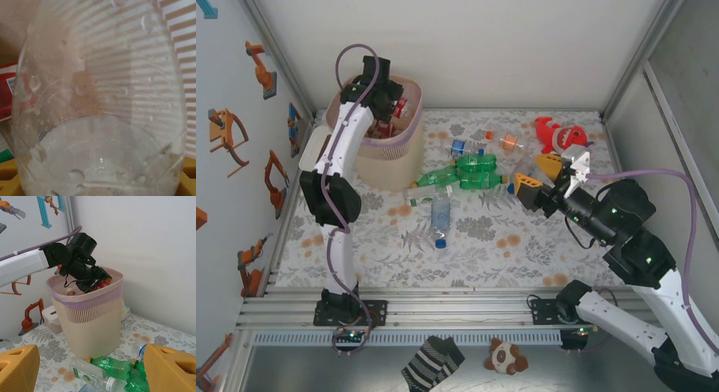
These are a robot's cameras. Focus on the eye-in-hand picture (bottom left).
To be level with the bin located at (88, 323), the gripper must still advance 0.350 m.
